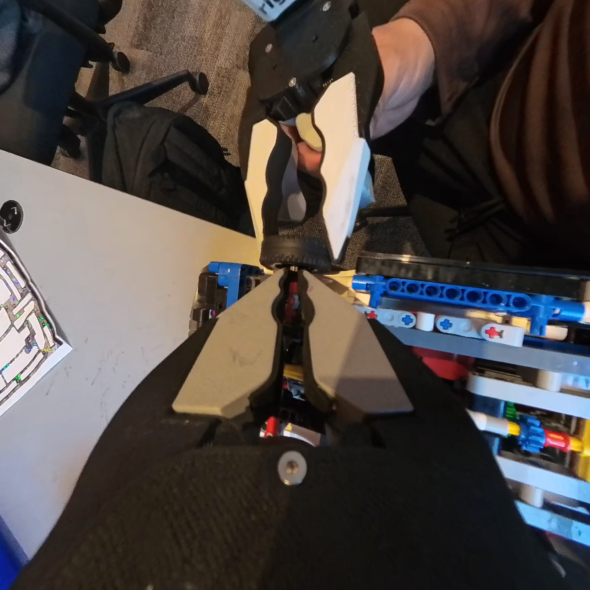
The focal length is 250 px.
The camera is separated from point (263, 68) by 17 centimeters.
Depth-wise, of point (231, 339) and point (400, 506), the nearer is point (400, 506).
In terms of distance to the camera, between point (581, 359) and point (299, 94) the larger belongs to point (299, 94).
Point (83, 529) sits 4 centimeters from the camera.
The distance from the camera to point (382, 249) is 82 centimeters.
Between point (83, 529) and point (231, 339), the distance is 5 centimeters.
